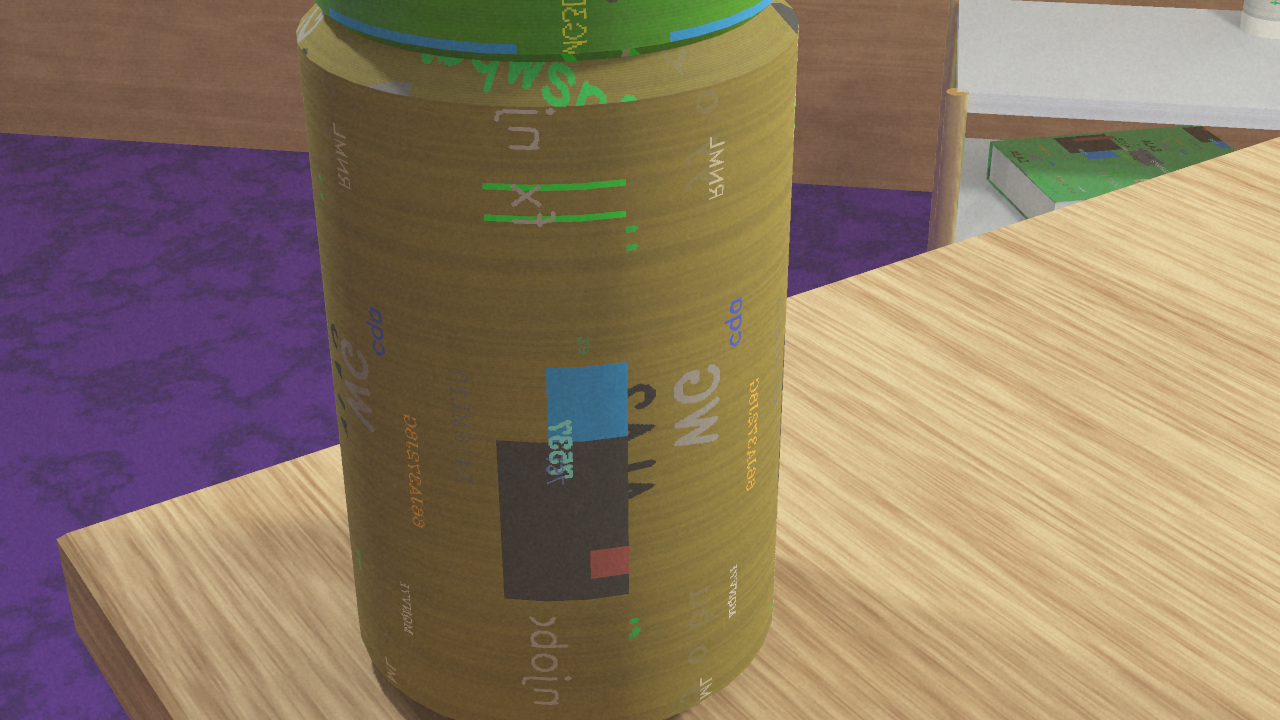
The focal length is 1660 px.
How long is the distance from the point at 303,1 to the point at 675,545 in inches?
106.58

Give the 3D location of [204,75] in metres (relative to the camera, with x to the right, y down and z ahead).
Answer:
(-0.777, -0.508, 2.955)

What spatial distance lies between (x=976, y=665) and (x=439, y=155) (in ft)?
0.516

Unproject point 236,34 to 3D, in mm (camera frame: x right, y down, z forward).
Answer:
(-708, -572, 2906)

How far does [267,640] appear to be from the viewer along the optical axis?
0.342 m

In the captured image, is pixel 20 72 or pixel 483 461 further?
pixel 20 72

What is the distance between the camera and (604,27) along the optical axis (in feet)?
0.810

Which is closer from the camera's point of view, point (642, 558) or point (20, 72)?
point (642, 558)

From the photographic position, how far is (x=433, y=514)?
0.290m

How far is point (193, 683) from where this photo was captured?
33.0 centimetres

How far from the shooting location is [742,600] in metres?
0.314

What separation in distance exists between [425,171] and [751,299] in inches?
2.42

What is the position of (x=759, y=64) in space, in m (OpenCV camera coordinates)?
(0.019, -0.047, 0.264)

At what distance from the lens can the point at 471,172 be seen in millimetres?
254

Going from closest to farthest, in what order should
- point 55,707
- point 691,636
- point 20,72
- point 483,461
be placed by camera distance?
point 483,461 → point 691,636 → point 55,707 → point 20,72

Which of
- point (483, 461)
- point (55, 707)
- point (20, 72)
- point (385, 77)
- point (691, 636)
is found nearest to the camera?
point (385, 77)

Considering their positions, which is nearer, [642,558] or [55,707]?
[642,558]

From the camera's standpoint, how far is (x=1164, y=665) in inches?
13.15

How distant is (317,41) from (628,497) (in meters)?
0.092

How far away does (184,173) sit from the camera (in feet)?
9.536

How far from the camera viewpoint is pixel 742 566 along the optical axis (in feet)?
1.017

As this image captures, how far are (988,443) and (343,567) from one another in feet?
0.524

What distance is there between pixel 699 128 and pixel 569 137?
0.021 metres
